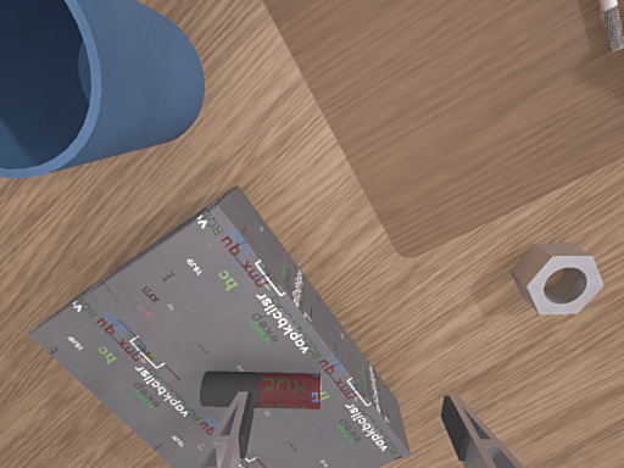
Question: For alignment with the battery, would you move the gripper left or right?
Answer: left

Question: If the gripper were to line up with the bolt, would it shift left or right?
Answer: right

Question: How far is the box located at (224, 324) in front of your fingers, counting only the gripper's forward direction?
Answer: about 5.7 centimetres

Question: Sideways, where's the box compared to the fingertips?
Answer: 6.2 centimetres to the left

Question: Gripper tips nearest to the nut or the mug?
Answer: the nut

